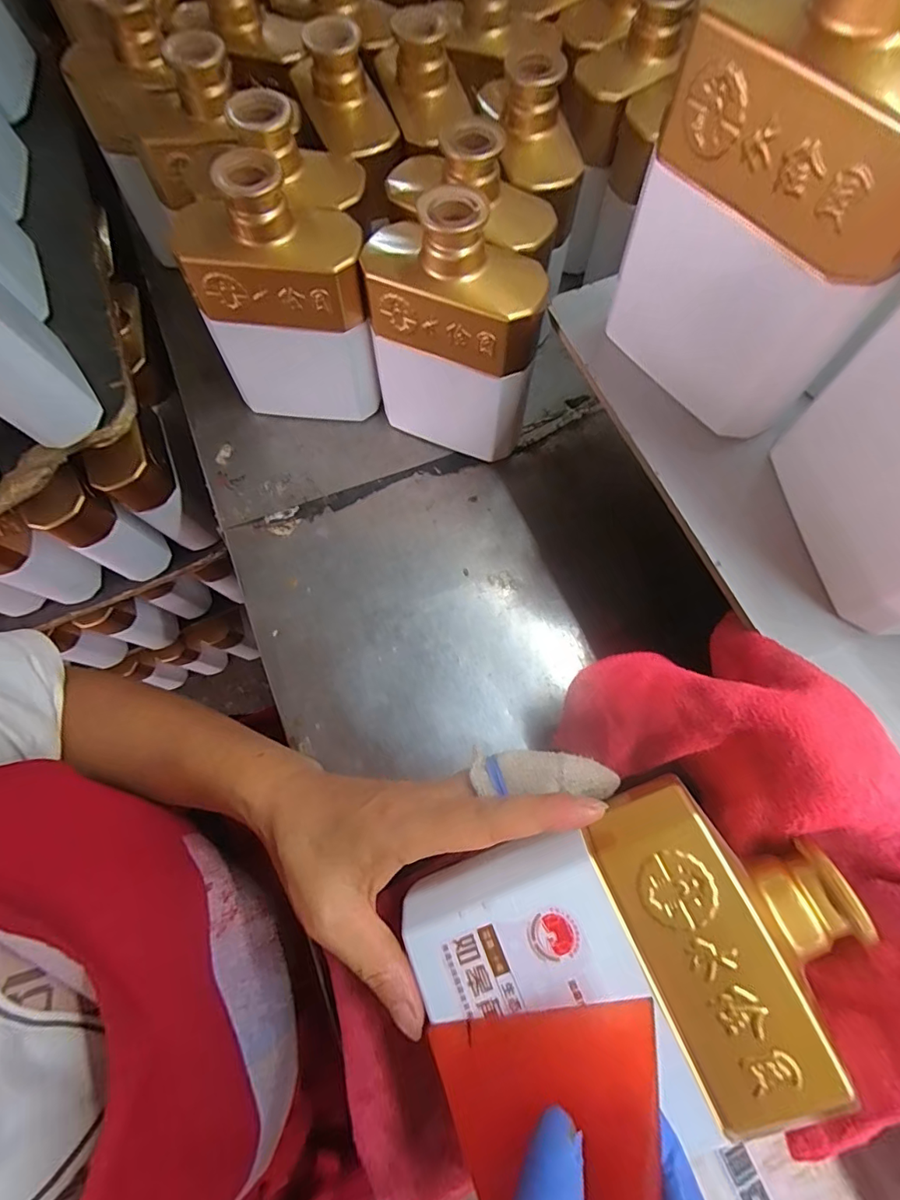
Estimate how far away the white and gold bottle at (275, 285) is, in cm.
34.7
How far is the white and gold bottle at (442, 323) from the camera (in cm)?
33.7
